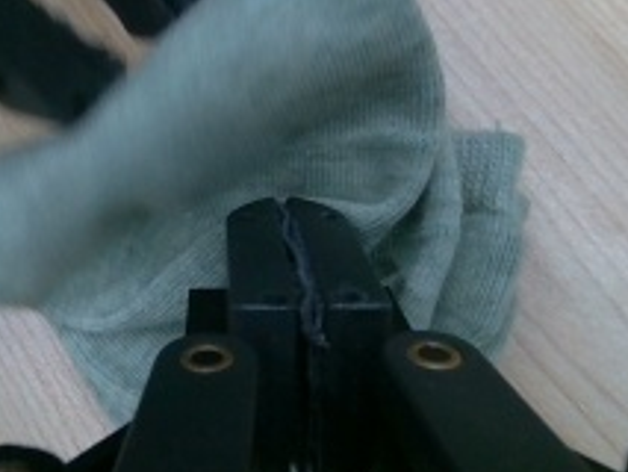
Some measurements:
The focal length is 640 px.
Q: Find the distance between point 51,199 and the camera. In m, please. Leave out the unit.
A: 0.070
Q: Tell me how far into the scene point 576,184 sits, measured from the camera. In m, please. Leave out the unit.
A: 0.124
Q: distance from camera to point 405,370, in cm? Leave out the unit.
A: 6.3
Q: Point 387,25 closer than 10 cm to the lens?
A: Yep.
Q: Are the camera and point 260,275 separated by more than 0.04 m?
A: Yep.
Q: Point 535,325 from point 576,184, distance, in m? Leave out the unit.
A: 0.027
